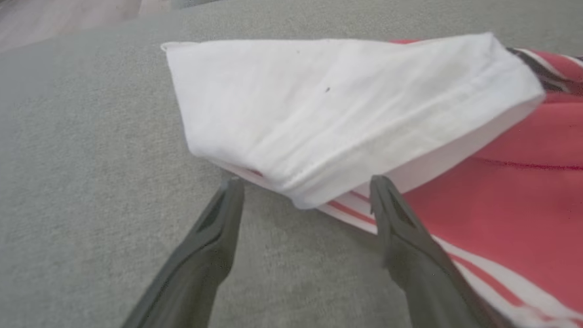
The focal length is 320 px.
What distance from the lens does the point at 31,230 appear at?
0.154 meters

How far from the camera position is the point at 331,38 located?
0.731ft

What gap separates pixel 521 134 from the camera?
4.58 inches

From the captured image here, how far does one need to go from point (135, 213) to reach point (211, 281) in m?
0.091

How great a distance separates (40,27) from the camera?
1245 mm

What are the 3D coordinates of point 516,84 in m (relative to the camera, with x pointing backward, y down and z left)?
(-0.096, -0.025, -0.071)

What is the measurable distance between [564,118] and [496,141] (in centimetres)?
2.6

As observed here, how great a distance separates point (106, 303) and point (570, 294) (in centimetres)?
15.7

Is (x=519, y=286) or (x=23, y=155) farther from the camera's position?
(x=23, y=155)

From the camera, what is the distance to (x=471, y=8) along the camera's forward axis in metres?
0.226

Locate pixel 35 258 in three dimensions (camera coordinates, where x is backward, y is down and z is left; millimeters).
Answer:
(-144, 41, 112)

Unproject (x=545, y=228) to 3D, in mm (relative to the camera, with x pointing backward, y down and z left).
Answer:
(-106, 22, -86)

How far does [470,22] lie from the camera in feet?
0.702

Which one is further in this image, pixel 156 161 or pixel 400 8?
pixel 400 8

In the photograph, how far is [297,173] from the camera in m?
0.112

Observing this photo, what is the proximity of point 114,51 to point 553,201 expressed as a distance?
0.304m

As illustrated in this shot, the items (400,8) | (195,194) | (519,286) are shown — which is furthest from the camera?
(400,8)

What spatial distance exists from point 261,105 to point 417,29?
0.153 meters

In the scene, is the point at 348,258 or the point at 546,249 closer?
the point at 546,249

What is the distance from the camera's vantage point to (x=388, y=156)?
0.106 m

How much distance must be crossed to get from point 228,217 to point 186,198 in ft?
0.238

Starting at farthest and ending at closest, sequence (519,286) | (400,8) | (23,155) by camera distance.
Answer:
1. (400,8)
2. (23,155)
3. (519,286)

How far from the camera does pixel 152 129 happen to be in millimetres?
185
